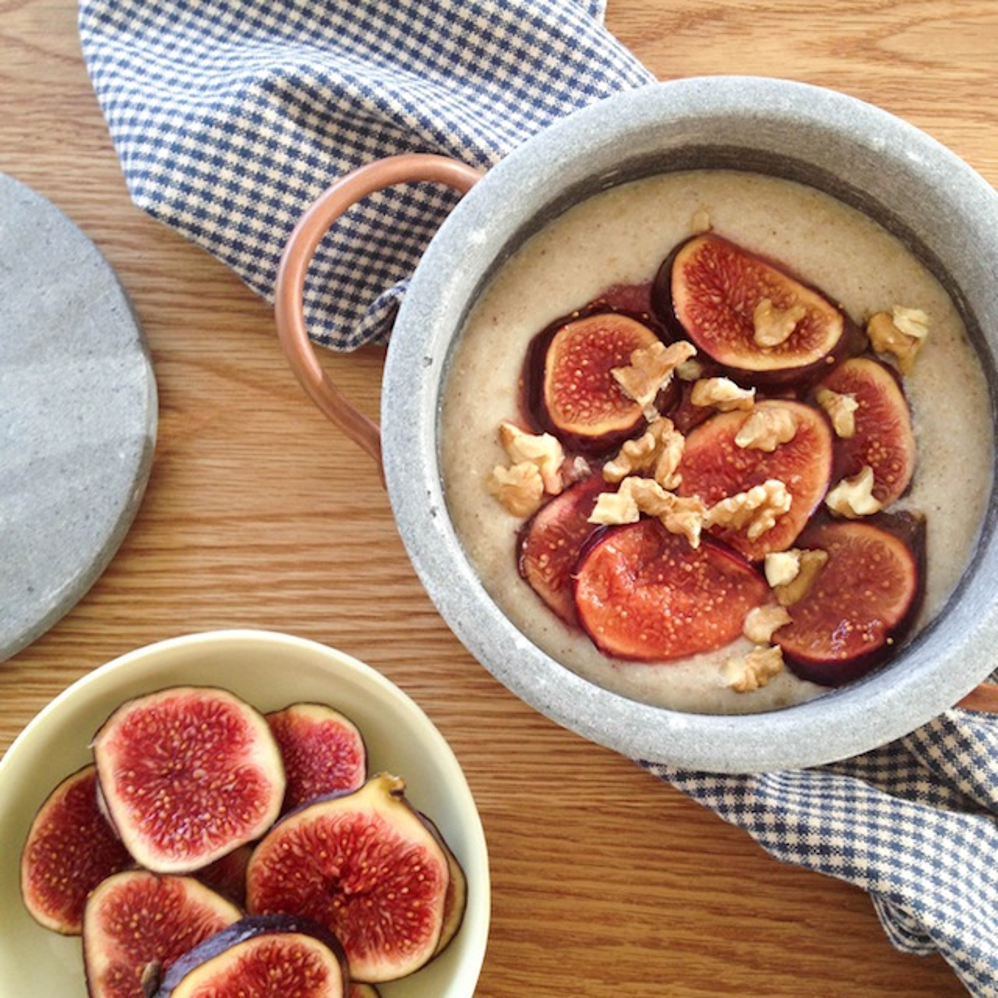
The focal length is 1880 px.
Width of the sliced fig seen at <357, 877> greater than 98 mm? No.
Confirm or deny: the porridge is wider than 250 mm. No.
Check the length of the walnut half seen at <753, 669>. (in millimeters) I'd say 14 mm.
